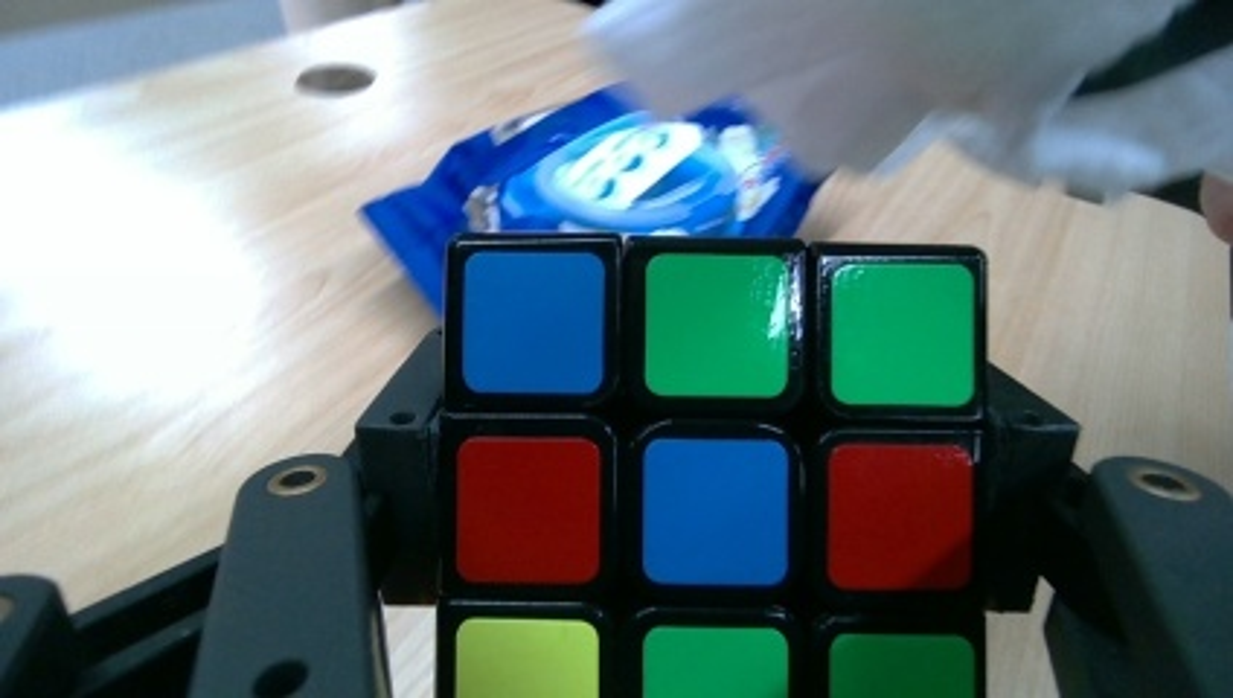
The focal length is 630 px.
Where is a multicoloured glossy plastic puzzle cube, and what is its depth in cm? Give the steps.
Pixel: (708, 458)
Endpoints: (440, 466), (981, 466)
Size in pixels = 981 − 440 = 541 px
Actual size ≈ 6.2 cm
Distance = focal length × actual size / size in pixels = 630 × 6.2 / 541 = 7.2 cm
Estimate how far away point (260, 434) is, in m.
0.22
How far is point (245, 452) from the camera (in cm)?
21.2
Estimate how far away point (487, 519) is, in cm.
7.4
